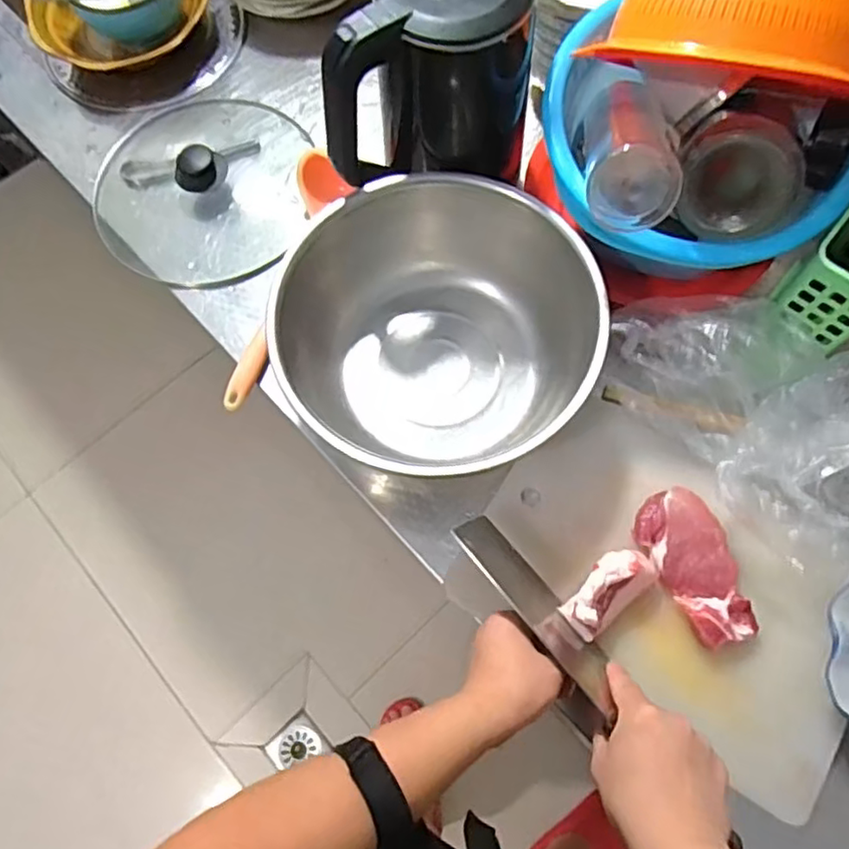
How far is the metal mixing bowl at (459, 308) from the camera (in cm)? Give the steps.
Opposite edges: (266, 325), (610, 325)
Real span ≈ 32.3 cm
Span in the image = 610 − 266 = 344 px
Focal length ≈ 640 px
Depth = focal length × real span ÷ span in the image = 640 × 32.3 ÷ 344 = 60.1 cm
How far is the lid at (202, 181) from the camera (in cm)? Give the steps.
Opposite edges: (91, 204), (303, 205)
Real span ≈ 24.3 cm
Span in the image = √((303 − 91)² + (205 − 204)²) = 212 px
Depth = focal length × real span ÷ span in the image = 640 × 24.3 ÷ 212 = 73.4 cm
